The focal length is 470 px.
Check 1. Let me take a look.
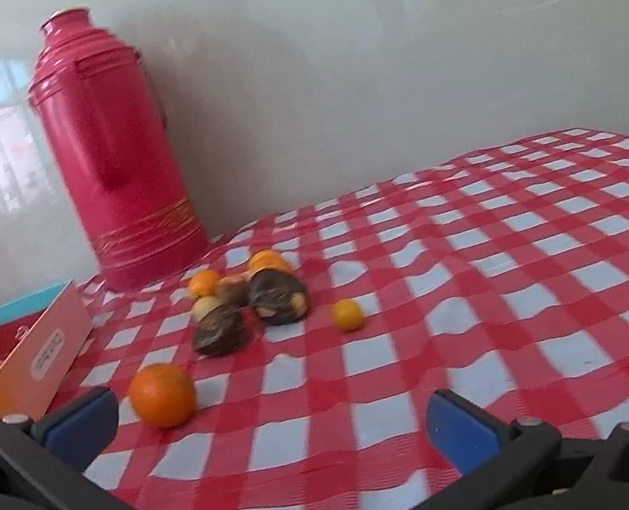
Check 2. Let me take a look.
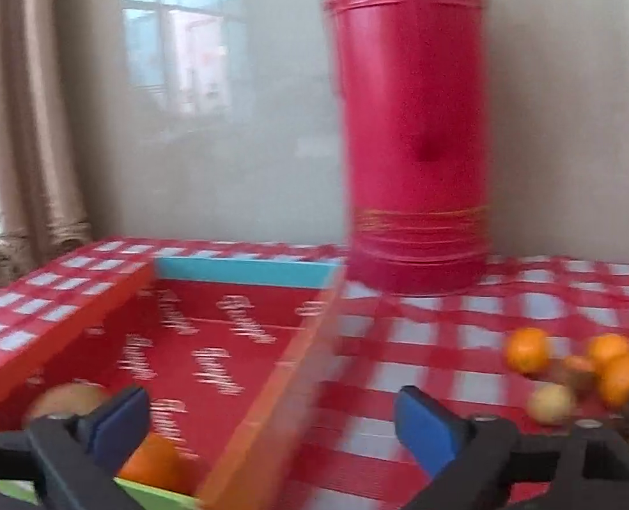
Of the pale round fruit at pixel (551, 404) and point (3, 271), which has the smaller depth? The pale round fruit at pixel (551, 404).
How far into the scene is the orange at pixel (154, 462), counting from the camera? 19.3 centimetres.
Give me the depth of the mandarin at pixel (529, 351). 28.2 centimetres.
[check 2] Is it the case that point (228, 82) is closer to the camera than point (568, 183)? No.
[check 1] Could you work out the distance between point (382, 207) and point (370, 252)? 12.2 centimetres.
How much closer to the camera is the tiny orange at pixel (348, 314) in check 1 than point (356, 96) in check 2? 9.4 centimetres.
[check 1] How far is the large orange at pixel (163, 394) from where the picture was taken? 25.1 centimetres.
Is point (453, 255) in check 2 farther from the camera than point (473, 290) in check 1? Yes.
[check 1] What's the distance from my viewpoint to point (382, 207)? 53.2 centimetres.
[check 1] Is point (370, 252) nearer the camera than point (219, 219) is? Yes.
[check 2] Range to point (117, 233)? 71.7 centimetres.
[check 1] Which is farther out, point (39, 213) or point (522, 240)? Point (39, 213).
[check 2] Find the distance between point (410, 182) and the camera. 39.2 centimetres.
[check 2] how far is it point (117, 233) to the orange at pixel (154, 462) 59.2 centimetres.
